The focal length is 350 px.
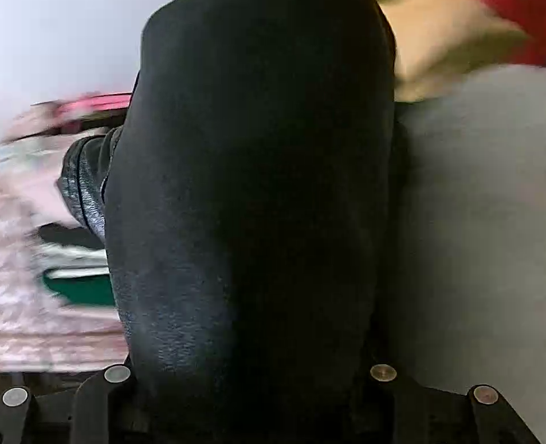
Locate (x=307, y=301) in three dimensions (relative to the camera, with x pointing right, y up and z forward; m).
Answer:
(0.007, -0.016, 0.071)

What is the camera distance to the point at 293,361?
0.069 m

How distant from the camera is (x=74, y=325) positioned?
156.4 cm

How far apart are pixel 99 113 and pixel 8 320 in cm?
127.0

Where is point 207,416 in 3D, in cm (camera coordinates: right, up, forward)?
(-1.3, -4.1, 6.6)

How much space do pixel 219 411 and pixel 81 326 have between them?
1.843 metres

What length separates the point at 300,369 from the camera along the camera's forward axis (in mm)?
70

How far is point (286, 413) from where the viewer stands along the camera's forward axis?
7.0 centimetres

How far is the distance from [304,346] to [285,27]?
0.069 m

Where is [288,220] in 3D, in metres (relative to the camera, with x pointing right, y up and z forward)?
(0.003, 0.000, 0.069)

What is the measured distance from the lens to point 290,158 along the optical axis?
0.226 feet

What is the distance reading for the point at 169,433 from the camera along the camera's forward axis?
6.8 cm

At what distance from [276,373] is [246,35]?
0.239 feet

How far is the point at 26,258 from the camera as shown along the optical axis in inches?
60.88

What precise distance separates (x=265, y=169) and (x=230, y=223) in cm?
1.2

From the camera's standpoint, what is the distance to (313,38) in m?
0.073

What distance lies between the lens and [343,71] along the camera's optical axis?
73mm

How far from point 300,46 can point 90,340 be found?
190.8cm
